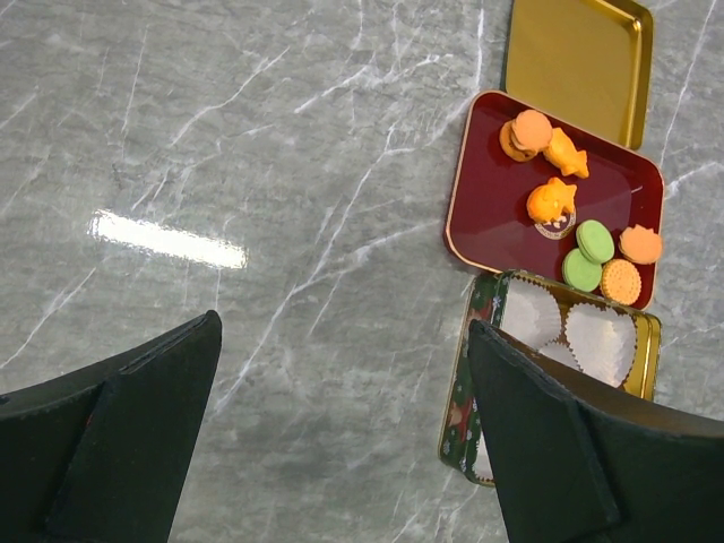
more distant of pixel 632,332 / pixel 141,212	pixel 632,332
pixel 134,454 vs pixel 376,154 nearer	pixel 134,454
sensor-to-pixel 614,326 distance	42.3 cm
estimated depth of pixel 70,494	7.4 cm
